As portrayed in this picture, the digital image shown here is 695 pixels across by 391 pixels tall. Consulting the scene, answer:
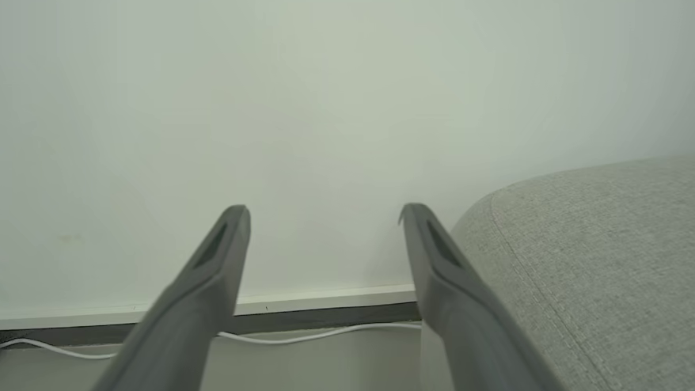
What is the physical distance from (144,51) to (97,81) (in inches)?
2.45

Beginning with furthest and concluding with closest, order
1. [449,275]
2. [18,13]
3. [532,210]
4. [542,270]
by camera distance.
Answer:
[18,13] → [532,210] → [542,270] → [449,275]

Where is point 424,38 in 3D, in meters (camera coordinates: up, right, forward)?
(0.155, 0.076, 0.389)

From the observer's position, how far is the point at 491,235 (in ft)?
0.918

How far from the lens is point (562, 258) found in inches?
9.07

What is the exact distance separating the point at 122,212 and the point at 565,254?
1.507 ft

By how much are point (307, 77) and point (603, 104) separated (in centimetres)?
32.0

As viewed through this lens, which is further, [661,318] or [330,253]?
[330,253]

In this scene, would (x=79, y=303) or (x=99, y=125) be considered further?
(x=79, y=303)

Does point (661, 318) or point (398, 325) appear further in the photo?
point (398, 325)

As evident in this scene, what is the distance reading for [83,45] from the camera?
14.06 inches

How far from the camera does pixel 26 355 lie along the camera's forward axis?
0.533 meters

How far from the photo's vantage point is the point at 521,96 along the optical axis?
42.9cm

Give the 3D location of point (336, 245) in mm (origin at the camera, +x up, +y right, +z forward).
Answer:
(-66, -14, 515)

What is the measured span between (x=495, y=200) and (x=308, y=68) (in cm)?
22.0

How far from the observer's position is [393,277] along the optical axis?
54.9 centimetres

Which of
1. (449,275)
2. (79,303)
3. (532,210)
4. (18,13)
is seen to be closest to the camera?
(449,275)

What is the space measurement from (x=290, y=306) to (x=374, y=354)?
12.7cm

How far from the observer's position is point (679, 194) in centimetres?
24.6

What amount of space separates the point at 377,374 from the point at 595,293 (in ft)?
1.158

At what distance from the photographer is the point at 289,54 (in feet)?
1.260

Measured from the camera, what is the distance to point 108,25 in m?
0.351

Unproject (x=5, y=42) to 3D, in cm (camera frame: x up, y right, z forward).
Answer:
(15.2, -33.8, 34.5)
